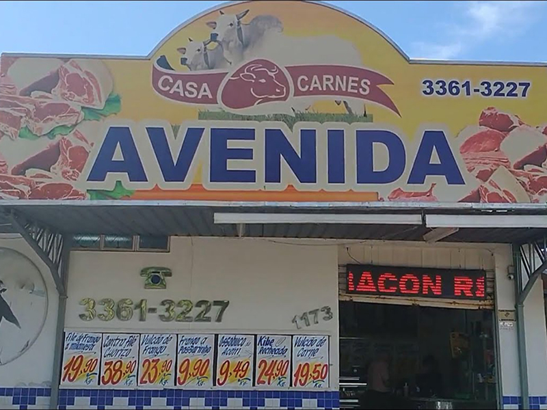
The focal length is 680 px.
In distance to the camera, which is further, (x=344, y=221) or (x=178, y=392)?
(x=178, y=392)

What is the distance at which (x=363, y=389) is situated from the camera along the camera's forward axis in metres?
11.5

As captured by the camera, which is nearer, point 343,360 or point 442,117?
point 442,117

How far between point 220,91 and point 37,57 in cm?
252

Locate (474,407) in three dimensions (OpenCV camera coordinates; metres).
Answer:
(2.96, 2.98, 9.98)

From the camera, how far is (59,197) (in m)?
8.61

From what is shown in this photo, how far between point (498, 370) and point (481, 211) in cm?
314

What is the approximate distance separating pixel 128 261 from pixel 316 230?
288 cm

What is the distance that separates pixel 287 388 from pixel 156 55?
5.13m

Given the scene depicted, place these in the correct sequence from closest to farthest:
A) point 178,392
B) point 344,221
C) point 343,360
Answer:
point 344,221 < point 178,392 < point 343,360

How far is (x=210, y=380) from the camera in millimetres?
9969

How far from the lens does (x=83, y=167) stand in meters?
8.74

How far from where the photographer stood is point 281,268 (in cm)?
1038

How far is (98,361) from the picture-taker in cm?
995

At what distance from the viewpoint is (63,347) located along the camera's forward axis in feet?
32.7

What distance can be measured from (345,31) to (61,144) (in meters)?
4.11

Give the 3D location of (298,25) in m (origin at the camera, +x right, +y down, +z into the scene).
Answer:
(0.34, -2.47, 9.33)

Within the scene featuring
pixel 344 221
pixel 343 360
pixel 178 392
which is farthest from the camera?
pixel 343 360

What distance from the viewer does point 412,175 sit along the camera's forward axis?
8922 mm

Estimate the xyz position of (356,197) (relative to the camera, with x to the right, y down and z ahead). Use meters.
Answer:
(1.08, -0.09, 8.80)

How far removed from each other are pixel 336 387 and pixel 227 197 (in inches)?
137

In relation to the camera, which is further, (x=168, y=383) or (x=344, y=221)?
(x=168, y=383)

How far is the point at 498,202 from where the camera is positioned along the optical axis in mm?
8875
